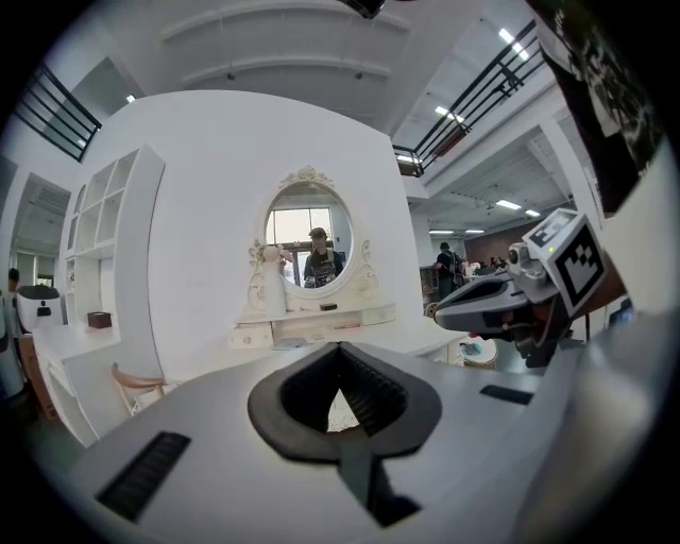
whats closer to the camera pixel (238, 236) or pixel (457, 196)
Pixel (238, 236)
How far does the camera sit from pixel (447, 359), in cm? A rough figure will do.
Approx. 45 cm
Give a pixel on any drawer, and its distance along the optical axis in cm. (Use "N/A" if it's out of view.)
(250, 336), 51 cm
